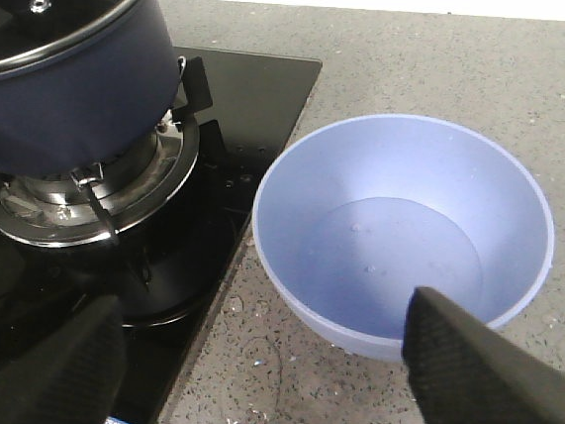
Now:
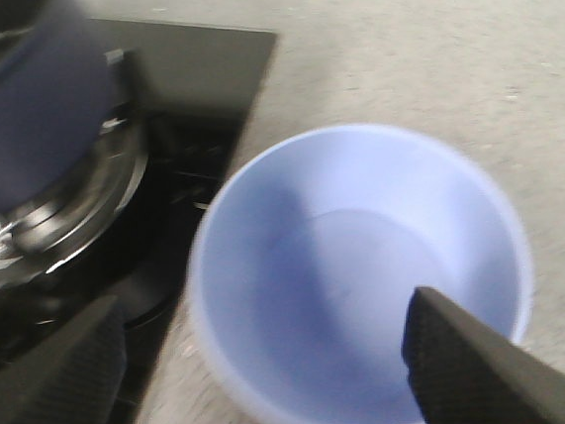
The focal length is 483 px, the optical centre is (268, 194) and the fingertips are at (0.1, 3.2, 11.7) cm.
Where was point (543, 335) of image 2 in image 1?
out of view
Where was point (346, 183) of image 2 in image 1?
[383, 171]
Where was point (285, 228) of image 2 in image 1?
[326, 209]
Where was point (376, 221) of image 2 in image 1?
[409, 206]
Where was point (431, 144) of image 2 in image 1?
[468, 131]
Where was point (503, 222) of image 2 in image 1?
[538, 200]
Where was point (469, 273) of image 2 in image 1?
[494, 254]
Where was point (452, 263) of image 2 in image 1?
[479, 244]
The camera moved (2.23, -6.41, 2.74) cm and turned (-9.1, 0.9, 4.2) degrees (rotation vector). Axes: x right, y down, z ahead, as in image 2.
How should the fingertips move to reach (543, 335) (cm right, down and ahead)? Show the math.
Match in image 1: out of view, so can't triangulate
Estimated depth ≈ 25.9 cm
Right of the camera ≈ 14.6 cm
Down from the camera ≈ 7.4 cm
Offset = (right, down, depth) − fingertips = (14.6, 7.4, 25.9) − (0.1, 3.2, 11.7) = (14.5, 4.2, 14.2) cm
Between the fingers? no
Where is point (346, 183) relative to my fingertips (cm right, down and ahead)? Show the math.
Match in image 1: (383, 171)
Lens distortion: small
Without the rotation = (383, 171) rotated by (9.1, -0.9, -4.2) degrees = (373, 85)
Disparity in y = 85 − 183 = -98 px
Pixels from centre = 85 − 194 = -109 px
Depth = (focal length × move down − pixels from centre × move ahead) / disparity = (483 × (-6.41) − (-109) × 2.74) / (-98) = (-3096.03 − (-298.66)) / (-98) = -2797.37 / (-98) = 28.5 cm
Right of the camera = (x − centre x) × depth / focal length = (346 − 268) × 28.5 / 483 = 4.6 cm
Down from the camera = (y − centre y) × depth / focal length = (183 − 194) × 28.5 / 483 = -0.6 cm
Offset = (right, down, depth) − fingertips = (4.6, -0.6, 28.5) − (0.1, 3.2, 11.7) = (4.5, -3.8, 16.8) cm
Between the fingers? no
